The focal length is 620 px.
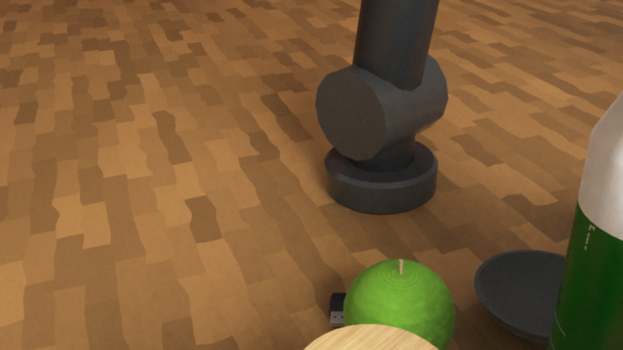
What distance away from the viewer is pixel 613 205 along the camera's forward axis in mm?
286

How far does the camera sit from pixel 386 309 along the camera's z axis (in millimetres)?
385

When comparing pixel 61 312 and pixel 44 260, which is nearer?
pixel 61 312

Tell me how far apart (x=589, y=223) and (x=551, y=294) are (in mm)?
191

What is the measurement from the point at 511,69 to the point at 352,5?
18.20 inches

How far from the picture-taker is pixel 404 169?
23.33 inches

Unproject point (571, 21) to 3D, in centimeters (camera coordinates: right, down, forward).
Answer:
(47.2, -27.9, 112.8)

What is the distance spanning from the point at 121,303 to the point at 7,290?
0.101m

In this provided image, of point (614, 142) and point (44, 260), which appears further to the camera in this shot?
point (44, 260)

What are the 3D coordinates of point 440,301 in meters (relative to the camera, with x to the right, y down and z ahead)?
(0.082, 0.080, 0.393)

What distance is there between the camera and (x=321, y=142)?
2.394 feet

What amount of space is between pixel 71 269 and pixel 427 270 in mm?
307

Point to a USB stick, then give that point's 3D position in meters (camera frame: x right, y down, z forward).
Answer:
(336, 309), at (0.019, 0.100, 0.462)

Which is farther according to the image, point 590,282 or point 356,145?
point 356,145

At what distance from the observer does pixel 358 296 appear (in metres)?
0.400

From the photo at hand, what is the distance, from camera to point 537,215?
578 mm

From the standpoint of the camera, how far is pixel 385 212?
0.582 m

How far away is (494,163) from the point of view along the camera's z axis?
0.669 m
